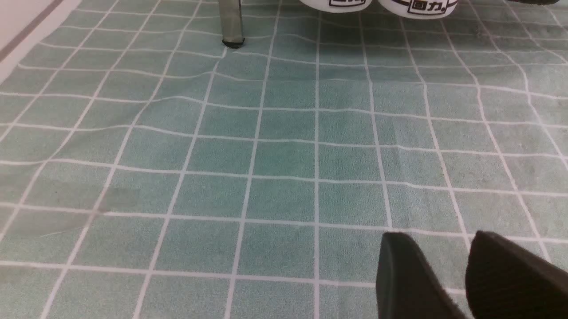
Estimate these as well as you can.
Is point (207, 303) further away from the camera than the green grid floor located at (266, 155)? Return a boolean.
false
Am I right that point (504, 130) is closer to the camera than point (261, 217), or not? Return a boolean.
false
Tell me the distance from the viewpoint to point (362, 233). (Unit: cm) No need to be exact.
25 centimeters
I need to know: is point (425, 58) over 20 centimeters from the camera? Return a boolean.
true
Tell me the distance from the viewpoint to point (266, 169). (Unit: cm) No need to be exact.
29 centimeters
From this vantage point, how far off is point (340, 203), in cm? No need to be exact.
27 centimeters
